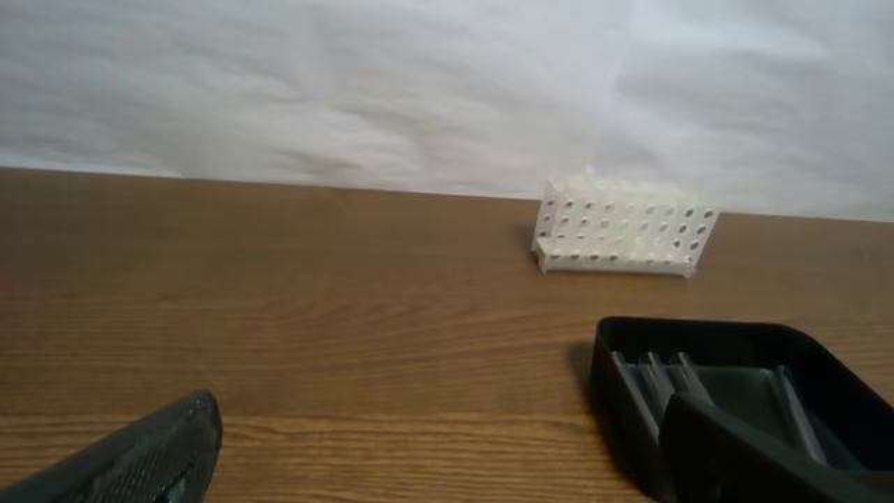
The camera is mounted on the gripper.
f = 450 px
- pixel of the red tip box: Red tip box not found.
- the tray seen at x=727, y=333 lateral offset from jaws (centimetres; positive means right): 23
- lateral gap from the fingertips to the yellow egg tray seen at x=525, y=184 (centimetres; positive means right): Not in this picture.
